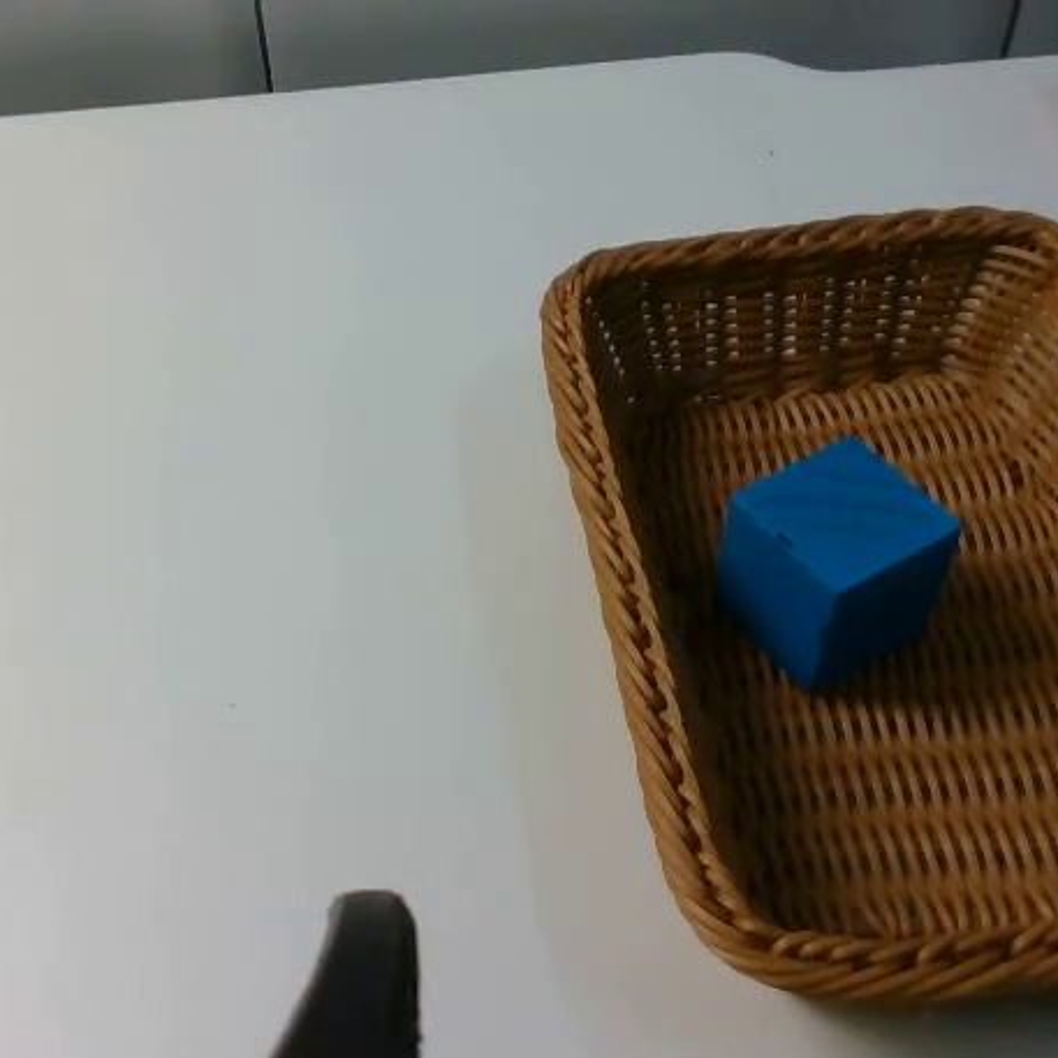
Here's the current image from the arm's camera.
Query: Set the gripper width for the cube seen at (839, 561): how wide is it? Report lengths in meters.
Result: Probably around 0.073 m.
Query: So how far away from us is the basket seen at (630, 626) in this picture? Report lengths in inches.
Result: 16.7 in, roughly.
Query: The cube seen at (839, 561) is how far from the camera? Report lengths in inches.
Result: Its depth is about 17.0 in.
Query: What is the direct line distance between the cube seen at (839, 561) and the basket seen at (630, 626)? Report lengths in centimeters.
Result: approx 6.8 cm
